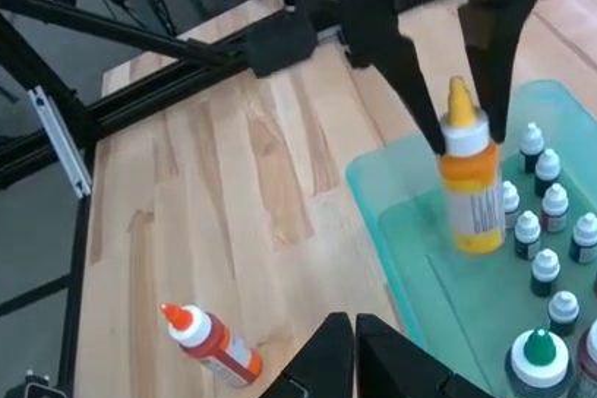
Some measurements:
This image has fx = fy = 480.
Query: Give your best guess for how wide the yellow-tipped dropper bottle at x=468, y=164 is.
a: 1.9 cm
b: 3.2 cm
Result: b
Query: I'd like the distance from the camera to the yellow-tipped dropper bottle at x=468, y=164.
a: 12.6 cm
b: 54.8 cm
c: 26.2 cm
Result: c
